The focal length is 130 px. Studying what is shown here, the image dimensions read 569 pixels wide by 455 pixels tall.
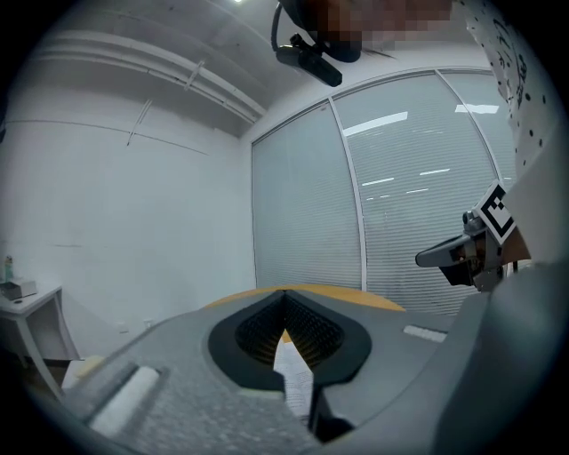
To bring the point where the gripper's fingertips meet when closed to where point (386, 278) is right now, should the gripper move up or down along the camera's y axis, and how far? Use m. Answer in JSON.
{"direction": "down", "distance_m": 0.308}

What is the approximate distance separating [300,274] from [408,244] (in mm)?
857

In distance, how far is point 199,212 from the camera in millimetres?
1332

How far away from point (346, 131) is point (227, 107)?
1.533 meters

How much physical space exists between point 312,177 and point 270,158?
0.634 metres

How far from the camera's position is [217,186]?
1.544 metres

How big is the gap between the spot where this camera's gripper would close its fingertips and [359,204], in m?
0.950

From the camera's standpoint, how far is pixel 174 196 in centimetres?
113.4

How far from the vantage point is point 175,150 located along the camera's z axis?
1.144 meters

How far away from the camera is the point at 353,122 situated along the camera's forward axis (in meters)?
0.905

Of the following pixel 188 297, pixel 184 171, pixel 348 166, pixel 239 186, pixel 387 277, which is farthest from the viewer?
pixel 239 186

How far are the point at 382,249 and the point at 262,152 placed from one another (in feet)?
5.358

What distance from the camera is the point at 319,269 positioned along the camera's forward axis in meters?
1.039

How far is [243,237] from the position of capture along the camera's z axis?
160.4 cm

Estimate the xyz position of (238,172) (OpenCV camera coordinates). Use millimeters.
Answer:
(-663, -761, 1818)

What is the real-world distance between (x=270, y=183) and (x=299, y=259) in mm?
861

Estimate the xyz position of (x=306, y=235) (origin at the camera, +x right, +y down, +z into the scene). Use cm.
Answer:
(18.7, 8.5, 113.7)

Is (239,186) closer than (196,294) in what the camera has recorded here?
No

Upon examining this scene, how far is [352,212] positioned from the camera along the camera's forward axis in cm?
91.6

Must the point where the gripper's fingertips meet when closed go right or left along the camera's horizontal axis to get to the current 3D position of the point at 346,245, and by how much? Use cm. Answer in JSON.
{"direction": "right", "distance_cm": 44.7}

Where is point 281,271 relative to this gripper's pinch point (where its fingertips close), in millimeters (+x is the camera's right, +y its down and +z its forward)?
(-38, 402, 1160)

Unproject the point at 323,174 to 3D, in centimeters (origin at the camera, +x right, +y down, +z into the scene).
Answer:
(32.7, -42.9, 107.1)

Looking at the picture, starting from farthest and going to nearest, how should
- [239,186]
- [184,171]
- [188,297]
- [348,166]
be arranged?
[239,186] → [184,171] → [188,297] → [348,166]

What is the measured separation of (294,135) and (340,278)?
144.4cm

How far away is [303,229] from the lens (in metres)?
1.156

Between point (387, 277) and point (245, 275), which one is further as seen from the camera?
point (245, 275)

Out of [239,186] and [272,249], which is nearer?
[272,249]
